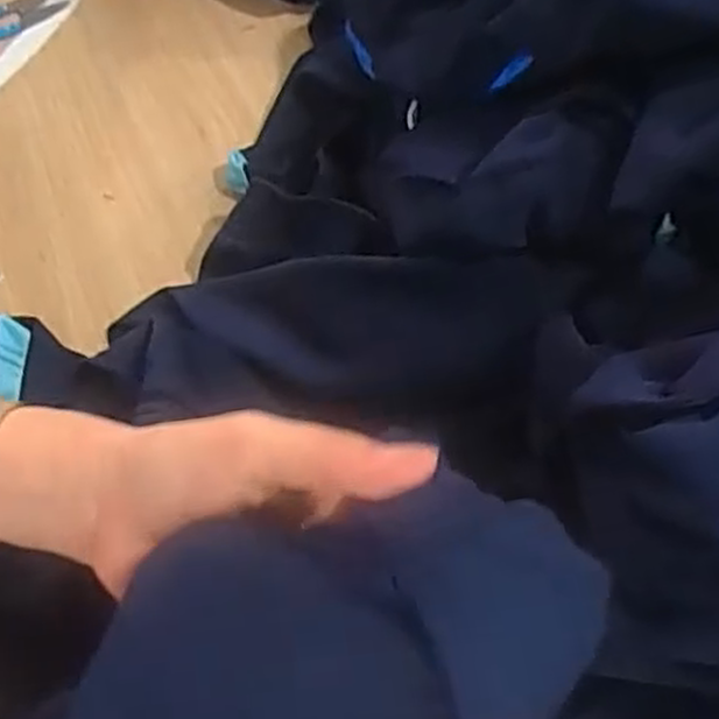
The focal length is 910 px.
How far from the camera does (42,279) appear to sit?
594 mm

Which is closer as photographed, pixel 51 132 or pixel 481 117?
pixel 481 117

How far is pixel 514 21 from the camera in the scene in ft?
1.58

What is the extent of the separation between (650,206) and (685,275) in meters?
0.03

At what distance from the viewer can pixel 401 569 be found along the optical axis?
0.27 m

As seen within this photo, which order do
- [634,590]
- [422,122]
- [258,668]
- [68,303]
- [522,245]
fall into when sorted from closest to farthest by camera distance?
[258,668], [634,590], [522,245], [422,122], [68,303]

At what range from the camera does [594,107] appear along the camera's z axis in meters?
0.46

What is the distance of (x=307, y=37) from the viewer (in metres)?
0.70

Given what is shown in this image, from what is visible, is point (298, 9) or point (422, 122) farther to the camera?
point (298, 9)

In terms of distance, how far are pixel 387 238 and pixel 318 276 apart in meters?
0.05

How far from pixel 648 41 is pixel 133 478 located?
0.31m

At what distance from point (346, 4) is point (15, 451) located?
0.49m

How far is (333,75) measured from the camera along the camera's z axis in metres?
0.62

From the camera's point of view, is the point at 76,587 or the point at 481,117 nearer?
the point at 76,587

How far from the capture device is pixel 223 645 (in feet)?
0.93

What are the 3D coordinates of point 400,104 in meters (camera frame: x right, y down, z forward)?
(0.023, -0.150, 0.539)

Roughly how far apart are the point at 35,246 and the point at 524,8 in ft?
1.14

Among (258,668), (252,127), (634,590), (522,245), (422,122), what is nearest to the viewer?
(258,668)

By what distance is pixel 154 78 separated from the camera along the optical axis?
2.137ft

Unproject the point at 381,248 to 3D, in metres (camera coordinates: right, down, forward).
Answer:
(0.011, -0.061, 0.507)

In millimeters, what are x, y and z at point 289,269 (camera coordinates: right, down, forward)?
(-43, -54, 542)

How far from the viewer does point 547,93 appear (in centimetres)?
47.6

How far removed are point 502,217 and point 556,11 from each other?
0.11 metres
